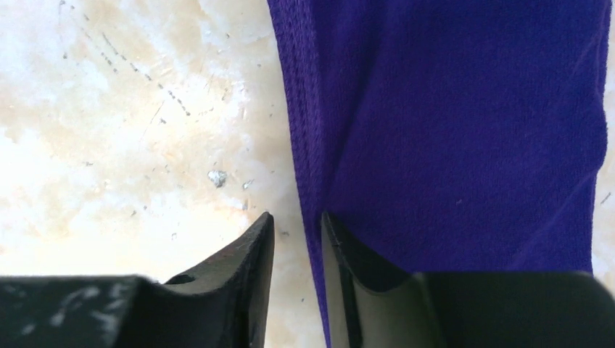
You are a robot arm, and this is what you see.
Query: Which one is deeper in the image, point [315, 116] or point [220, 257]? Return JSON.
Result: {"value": "point [315, 116]"}
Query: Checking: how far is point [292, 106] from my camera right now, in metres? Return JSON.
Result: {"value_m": 0.142}
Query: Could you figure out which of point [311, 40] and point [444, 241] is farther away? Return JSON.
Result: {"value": "point [444, 241]"}
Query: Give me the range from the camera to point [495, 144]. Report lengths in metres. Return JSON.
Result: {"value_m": 0.147}
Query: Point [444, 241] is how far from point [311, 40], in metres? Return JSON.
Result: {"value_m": 0.117}
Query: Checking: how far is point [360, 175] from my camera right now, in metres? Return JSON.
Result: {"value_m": 0.148}
